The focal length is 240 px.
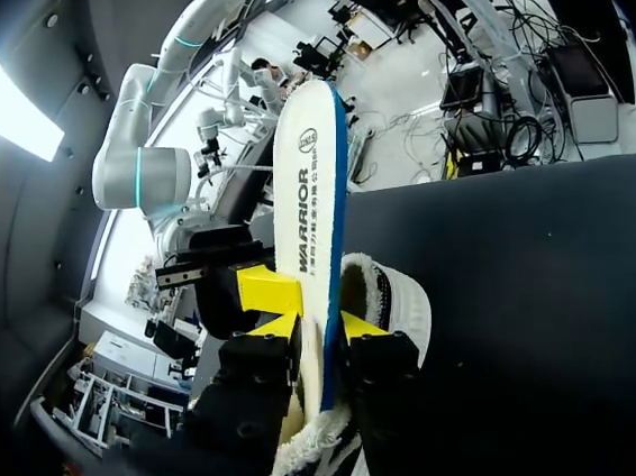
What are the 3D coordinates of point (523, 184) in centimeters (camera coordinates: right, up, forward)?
(13.3, 3.3, 10.8)

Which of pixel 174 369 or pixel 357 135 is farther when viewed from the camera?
pixel 174 369

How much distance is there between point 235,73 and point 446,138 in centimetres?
114.7

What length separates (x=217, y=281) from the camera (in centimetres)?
18.0

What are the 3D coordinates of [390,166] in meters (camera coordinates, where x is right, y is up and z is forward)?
(0.497, 0.487, 1.526)

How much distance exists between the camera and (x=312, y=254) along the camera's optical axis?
4.19 inches

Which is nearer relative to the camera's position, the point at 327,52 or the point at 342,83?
the point at 342,83

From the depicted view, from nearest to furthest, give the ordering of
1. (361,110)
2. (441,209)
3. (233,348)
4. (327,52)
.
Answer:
(233,348) → (441,209) → (361,110) → (327,52)

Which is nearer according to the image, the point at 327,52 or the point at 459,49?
the point at 459,49

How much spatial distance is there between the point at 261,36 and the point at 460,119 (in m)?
5.085

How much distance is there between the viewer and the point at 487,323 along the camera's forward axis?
0.338 feet

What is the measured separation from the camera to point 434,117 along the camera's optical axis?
1.327 m

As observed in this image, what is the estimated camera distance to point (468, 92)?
2.148 feet

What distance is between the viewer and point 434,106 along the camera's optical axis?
4.481 feet

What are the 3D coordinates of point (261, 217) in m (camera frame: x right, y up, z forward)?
(-0.141, 0.051, 0.580)

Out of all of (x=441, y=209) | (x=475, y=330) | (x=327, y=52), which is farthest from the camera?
(x=327, y=52)

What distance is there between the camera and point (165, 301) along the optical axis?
3.838m

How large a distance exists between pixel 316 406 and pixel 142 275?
4.862 m

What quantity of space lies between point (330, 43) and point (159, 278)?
18.837 feet

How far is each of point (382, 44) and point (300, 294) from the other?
420.6cm

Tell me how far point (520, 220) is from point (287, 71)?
2803 millimetres

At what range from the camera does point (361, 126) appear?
84.03 inches

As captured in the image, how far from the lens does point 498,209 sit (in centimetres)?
12.1
